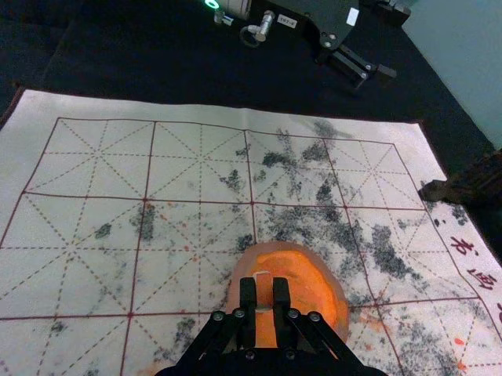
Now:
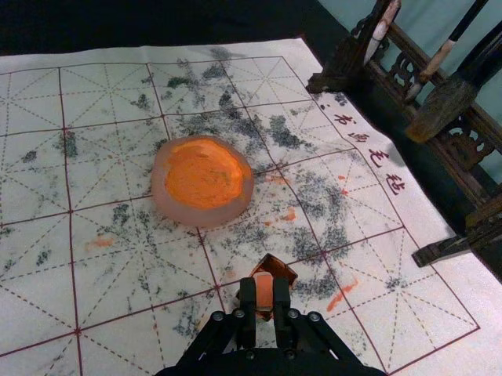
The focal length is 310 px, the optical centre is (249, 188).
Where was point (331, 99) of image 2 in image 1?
[447, 213]
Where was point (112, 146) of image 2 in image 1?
[191, 233]
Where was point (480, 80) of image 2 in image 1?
out of view
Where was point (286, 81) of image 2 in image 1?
[396, 179]
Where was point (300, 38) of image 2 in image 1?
[416, 124]
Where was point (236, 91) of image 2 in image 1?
[337, 183]
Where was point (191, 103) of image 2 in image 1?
[285, 190]
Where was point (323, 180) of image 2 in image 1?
[435, 341]
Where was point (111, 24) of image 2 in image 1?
[216, 77]
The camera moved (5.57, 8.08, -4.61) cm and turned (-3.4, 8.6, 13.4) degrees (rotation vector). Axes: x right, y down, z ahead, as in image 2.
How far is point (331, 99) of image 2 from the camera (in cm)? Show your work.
Match in image 1: (447, 213)
Lens distortion: small
With the camera's turn undone = (447, 213) rotated by (3.4, -8.6, -13.4) degrees = (386, 156)
Parallax in y = 156 - 99 = 57 px
Pixels from centre = 156 - 188 = -32 px
Depth = (focal length · move down - pixels from centre · move ahead) / parallax = (310 · 8.08 - (-32) · (-4.61)) / 57 = (2504.8 - 147.52) / 57 = 2357.28 / 57 = 41.4 cm
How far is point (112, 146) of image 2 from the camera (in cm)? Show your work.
Match in image 1: (191, 233)
Lens distortion: small
With the camera's turn undone = (191, 233) rotated by (3.4, -8.6, -13.4) degrees = (153, 234)
Parallax in y = 234 - 146 = 88 px
Pixels from centre = 234 - 188 = 46 px
Depth = (focal length · move down - pixels from centre · move ahead) / parallax = (310 · 8.08 - 46 · (-4.61)) / 88 = (2504.8 - (-212.06)) / 88 = 2716.86 / 88 = 30.9 cm
